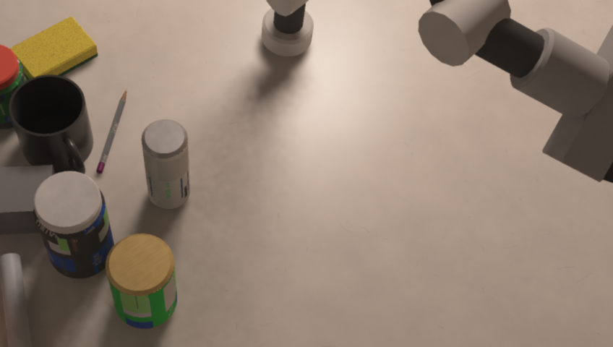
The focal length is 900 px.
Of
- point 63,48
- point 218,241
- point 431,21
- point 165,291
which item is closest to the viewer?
point 431,21

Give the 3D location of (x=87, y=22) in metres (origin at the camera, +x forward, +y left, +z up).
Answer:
(1.276, 0.309, 0.213)

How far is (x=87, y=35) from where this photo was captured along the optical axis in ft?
4.04

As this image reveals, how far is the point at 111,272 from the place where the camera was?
0.97 meters

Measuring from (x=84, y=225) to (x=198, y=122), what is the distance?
27.9 centimetres

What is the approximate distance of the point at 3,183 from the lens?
42.29 inches

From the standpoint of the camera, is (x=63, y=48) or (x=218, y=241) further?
(x=63, y=48)

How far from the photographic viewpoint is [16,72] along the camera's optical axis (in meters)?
1.11

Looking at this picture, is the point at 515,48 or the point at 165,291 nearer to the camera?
the point at 515,48

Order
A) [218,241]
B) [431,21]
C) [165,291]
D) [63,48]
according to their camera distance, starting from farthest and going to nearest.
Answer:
[63,48] > [218,241] > [165,291] > [431,21]

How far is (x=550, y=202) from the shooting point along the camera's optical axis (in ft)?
3.93

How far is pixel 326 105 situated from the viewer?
1242 millimetres

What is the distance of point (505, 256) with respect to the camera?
3.776 feet

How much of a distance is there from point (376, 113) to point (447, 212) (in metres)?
0.17

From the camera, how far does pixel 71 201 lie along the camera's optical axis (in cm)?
98.5

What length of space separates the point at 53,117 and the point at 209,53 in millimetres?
231

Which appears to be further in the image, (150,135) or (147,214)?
(147,214)

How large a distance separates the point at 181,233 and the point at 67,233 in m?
0.18

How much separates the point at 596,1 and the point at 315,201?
0.57 m

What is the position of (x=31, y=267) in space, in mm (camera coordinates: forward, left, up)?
(1085, 330, -113)

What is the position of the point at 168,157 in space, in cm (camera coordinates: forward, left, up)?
(102.8, 15.7, 1.9)

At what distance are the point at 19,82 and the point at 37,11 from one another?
0.20m

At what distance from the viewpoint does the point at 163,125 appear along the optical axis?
1.04 meters
